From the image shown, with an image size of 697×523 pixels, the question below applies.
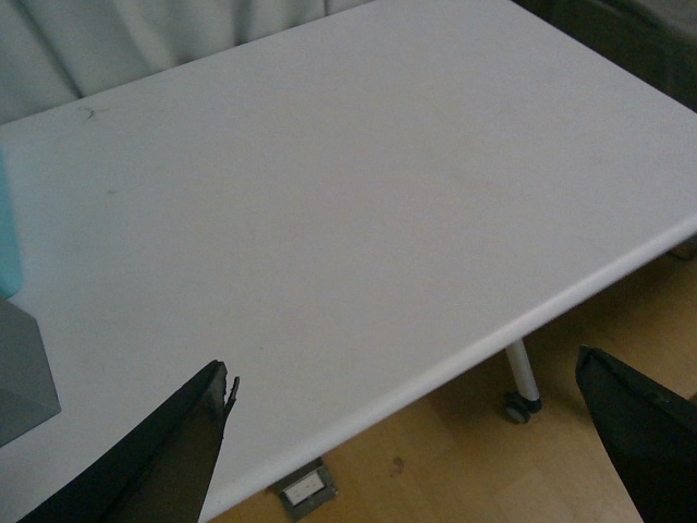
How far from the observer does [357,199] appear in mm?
398

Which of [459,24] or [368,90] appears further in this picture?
[459,24]

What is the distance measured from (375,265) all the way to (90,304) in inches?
9.27

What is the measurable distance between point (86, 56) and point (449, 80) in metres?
0.409

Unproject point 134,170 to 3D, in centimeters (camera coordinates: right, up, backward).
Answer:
(-21.8, 9.8, -43.7)

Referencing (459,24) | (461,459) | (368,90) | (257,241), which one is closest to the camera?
(257,241)

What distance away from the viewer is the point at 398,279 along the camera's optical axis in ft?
1.145

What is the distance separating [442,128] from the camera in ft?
1.459

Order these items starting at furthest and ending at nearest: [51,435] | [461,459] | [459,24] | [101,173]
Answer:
[461,459] > [459,24] > [101,173] > [51,435]

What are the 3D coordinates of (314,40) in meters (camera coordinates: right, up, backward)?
(-0.045, 0.288, -0.550)

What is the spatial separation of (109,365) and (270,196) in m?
0.195

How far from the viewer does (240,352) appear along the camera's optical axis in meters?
0.322

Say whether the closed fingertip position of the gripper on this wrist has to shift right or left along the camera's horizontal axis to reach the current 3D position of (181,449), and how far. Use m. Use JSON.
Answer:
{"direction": "left", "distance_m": 0.038}

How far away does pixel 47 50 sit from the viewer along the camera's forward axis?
0.460 m

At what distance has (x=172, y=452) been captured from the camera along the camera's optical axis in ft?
0.246

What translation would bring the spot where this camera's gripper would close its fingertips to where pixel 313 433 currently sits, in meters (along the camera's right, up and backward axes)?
(-0.032, -0.088, -0.187)

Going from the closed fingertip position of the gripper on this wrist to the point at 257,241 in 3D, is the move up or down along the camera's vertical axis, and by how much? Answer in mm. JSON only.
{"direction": "up", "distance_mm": 45}

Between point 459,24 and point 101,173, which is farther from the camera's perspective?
point 459,24

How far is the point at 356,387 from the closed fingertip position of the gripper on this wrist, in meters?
0.212

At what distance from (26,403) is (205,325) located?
0.121m

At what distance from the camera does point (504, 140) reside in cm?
43.0

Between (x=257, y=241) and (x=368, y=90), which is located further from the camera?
(x=368, y=90)

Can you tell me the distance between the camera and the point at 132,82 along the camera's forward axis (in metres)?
0.523

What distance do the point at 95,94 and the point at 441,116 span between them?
40.8 cm

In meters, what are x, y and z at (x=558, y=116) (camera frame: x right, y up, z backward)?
(0.216, 0.156, -0.445)

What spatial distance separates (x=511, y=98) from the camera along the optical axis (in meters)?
0.464

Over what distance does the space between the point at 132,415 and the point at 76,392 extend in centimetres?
4.9
